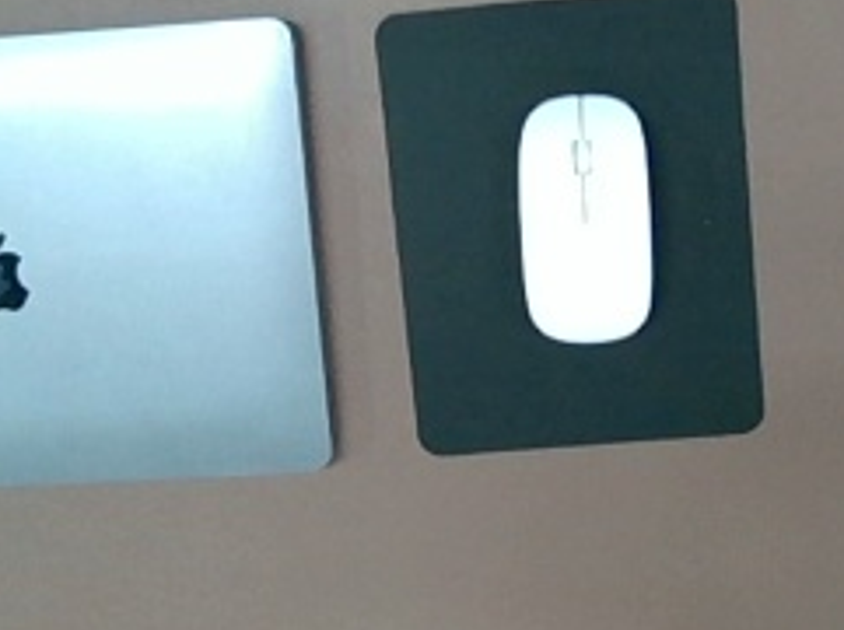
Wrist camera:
Set down on a tray, which would leave less free space on it, the silver laptop or the white mouse? the silver laptop
Trimming the picture from its right side, which would disappear sooner: the white mouse or the silver laptop? the white mouse
If you tore the picture into two strips with a vertical tear separating the silver laptop from the white mouse, which strip would the white mouse be on, the left or right strip? right
If a robot planned a grasp for the white mouse assuming it was the size of the silver laptop, would it overestimate or underestimate the object's width? overestimate
